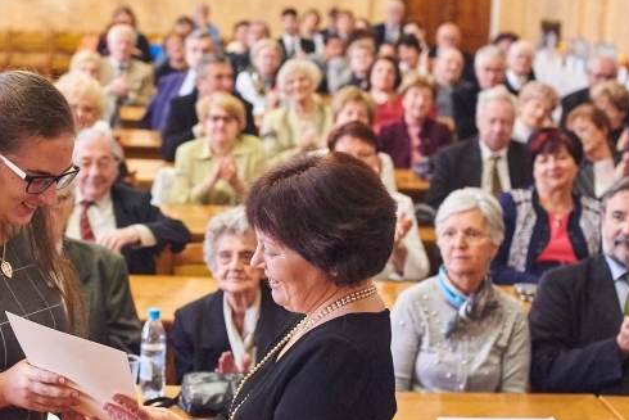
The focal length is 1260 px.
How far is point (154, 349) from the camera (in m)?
4.332
